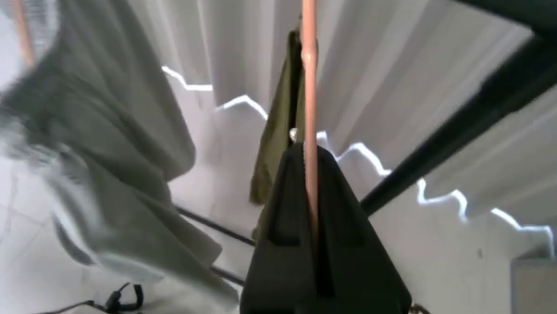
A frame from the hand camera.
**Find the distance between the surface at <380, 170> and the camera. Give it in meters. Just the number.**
1.310

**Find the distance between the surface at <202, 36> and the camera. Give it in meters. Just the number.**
1.114

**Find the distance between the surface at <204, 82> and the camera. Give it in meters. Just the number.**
1.375

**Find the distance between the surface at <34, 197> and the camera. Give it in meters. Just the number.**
1.143

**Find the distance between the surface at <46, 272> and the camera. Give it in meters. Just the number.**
1.017

